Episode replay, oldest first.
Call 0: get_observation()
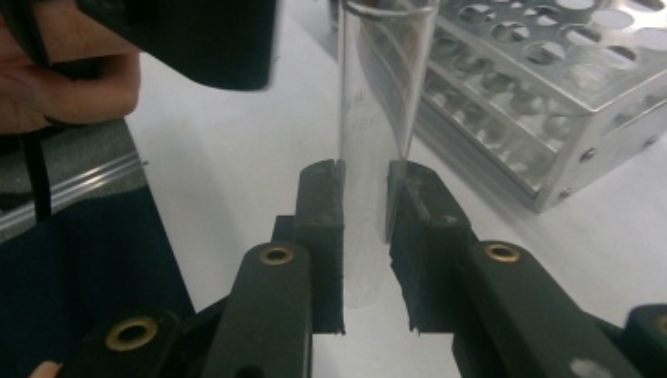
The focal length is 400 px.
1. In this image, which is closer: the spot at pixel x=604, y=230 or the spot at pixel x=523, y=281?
The spot at pixel x=523, y=281
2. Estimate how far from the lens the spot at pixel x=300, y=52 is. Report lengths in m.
0.340m
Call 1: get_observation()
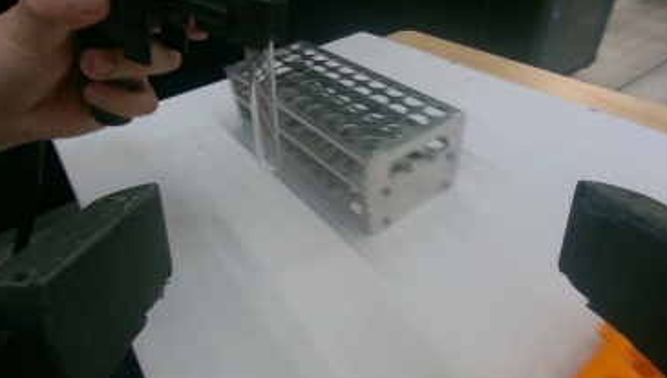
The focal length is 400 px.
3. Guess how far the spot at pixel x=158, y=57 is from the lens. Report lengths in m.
0.244m
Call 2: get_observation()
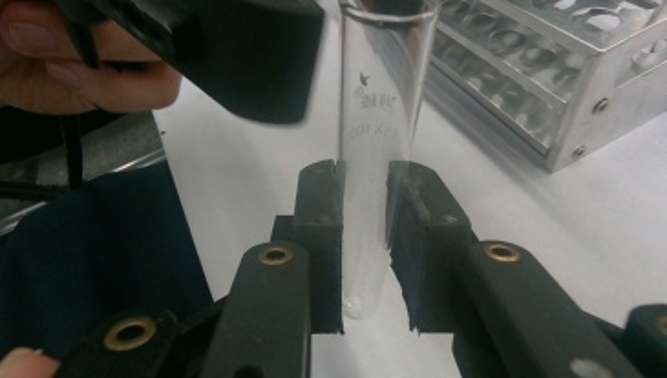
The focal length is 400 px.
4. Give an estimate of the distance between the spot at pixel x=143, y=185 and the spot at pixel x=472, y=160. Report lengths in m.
0.253m
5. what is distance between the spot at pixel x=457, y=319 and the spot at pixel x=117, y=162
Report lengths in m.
1.351m
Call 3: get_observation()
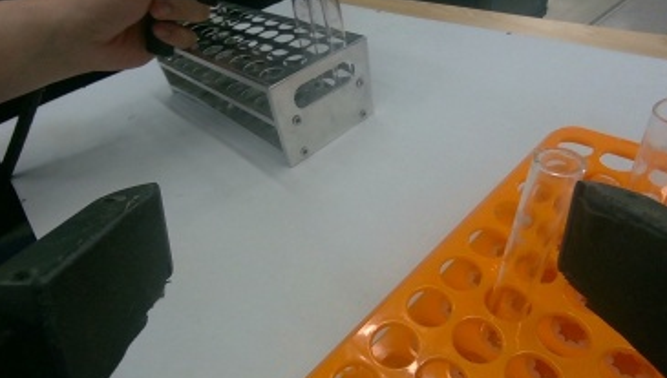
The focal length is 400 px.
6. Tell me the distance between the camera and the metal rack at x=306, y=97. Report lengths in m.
0.320m
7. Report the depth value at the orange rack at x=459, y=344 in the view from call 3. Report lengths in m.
0.154m
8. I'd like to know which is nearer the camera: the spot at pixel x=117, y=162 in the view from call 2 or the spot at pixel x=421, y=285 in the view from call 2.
The spot at pixel x=421, y=285 in the view from call 2
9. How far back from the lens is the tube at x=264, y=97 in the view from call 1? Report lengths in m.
0.210m
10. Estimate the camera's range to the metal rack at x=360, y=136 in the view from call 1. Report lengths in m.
0.301m
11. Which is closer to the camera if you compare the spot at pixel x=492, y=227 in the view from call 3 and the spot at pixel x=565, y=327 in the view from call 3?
The spot at pixel x=565, y=327 in the view from call 3
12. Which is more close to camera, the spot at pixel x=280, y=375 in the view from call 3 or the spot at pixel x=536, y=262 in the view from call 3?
The spot at pixel x=536, y=262 in the view from call 3
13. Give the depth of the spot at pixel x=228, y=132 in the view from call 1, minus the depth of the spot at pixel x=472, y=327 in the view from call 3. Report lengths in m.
0.308m
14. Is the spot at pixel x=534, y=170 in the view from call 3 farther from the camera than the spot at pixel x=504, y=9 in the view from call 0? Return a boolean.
False
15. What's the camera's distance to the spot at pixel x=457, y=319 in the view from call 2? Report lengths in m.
0.078m
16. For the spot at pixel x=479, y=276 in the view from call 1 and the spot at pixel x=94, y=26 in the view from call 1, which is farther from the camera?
The spot at pixel x=479, y=276 in the view from call 1
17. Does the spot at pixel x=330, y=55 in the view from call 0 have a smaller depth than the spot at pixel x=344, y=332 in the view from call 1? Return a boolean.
False
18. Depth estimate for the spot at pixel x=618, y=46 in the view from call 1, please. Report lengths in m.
2.192m
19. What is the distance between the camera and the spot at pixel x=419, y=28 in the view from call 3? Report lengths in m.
0.509m
